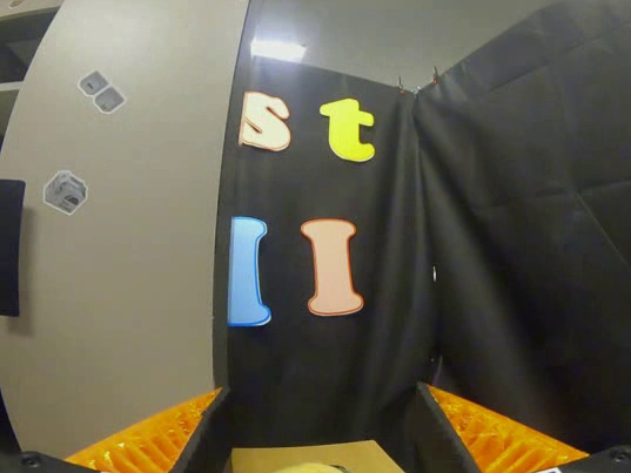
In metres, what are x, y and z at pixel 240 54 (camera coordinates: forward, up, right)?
(0.419, 0.262, -0.096)

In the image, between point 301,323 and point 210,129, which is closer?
point 210,129

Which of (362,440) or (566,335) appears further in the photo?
(362,440)

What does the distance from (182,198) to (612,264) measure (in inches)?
30.13

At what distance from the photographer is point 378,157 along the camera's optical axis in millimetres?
1232

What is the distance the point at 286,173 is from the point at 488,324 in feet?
2.436

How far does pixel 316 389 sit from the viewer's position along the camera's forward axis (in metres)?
0.999

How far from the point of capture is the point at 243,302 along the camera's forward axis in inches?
35.19

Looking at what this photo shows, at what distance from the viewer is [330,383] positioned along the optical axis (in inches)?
39.94

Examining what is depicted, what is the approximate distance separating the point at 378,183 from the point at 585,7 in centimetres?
89.2

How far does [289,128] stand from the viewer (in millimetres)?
1119

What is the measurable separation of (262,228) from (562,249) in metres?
0.726

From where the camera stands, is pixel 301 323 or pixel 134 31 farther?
pixel 301 323

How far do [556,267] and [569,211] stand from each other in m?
0.142

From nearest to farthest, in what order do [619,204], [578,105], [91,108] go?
[91,108]
[619,204]
[578,105]

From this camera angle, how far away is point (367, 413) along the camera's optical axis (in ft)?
3.355

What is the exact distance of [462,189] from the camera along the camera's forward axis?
104.0 cm

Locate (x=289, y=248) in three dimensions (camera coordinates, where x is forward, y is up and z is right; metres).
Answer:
(1.032, -0.037, -0.071)

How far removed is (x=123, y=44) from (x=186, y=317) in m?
0.376

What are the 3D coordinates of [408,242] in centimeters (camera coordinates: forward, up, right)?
(116.0, -2.1, 29.4)

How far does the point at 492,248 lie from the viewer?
0.914 m

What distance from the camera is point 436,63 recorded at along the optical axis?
134.5 centimetres

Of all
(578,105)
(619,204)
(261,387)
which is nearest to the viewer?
(619,204)
